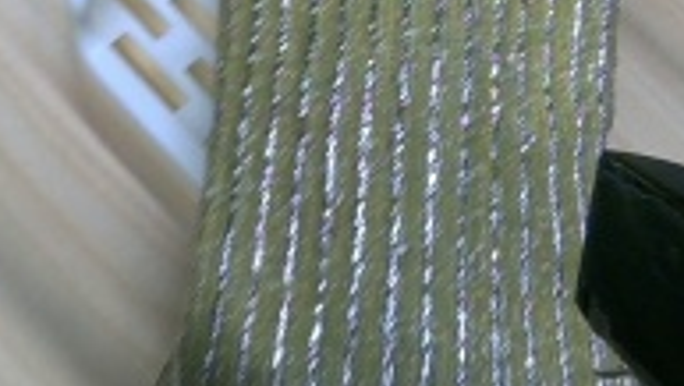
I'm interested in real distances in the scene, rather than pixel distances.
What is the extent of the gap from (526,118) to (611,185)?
0.222 ft

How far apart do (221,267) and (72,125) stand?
6.1 cm

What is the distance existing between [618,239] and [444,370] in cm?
5.9

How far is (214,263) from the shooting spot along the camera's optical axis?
5.66 inches

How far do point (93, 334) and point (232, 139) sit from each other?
2.23 inches

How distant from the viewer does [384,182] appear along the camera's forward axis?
15.0 centimetres

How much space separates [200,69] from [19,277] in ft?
0.206

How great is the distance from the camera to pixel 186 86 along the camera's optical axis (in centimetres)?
17.2

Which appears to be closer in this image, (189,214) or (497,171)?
(497,171)

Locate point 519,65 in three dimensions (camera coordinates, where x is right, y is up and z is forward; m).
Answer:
(0.034, 0.026, 0.161)

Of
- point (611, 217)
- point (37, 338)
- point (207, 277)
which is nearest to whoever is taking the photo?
point (611, 217)

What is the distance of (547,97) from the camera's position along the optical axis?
0.162 m

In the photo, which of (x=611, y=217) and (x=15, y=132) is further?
(x=15, y=132)

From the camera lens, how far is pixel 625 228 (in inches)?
3.63

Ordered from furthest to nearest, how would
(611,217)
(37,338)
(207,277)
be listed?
(37,338) → (207,277) → (611,217)

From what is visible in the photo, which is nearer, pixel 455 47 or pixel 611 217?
pixel 611 217

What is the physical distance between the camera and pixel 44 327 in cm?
16.4

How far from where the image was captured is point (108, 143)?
0.178 metres

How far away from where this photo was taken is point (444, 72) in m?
0.157

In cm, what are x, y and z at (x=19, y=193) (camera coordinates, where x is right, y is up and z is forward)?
(-7.5, 0.0, 16.9)

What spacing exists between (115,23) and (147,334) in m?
0.071

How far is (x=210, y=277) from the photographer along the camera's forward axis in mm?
143

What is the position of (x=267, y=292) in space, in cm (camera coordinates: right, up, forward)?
(-1.4, -1.8, 14.3)
